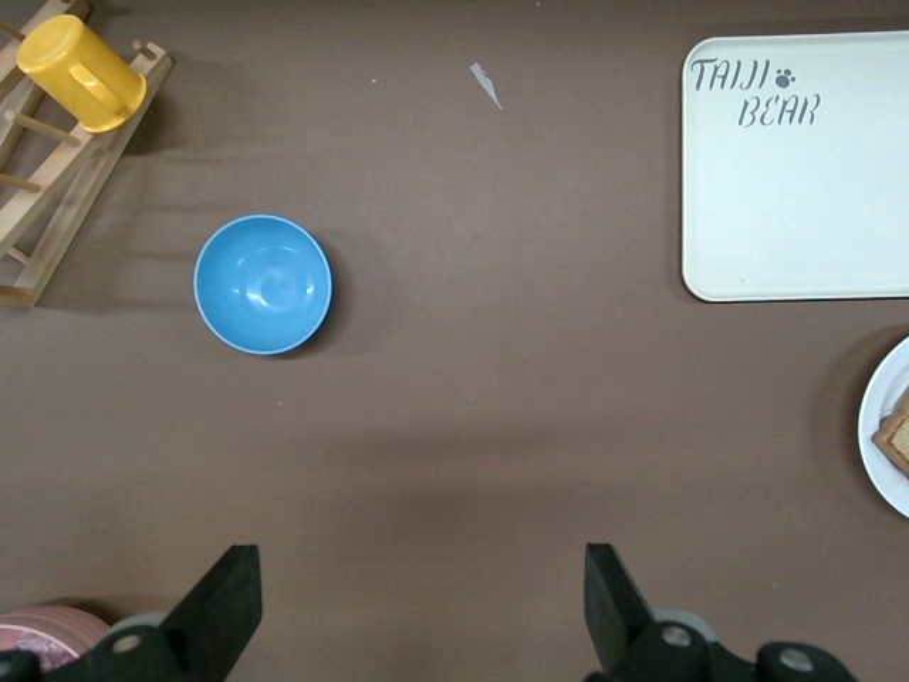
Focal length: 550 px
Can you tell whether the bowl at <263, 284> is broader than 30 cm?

no

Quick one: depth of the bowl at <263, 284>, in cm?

That's 56.8 cm.

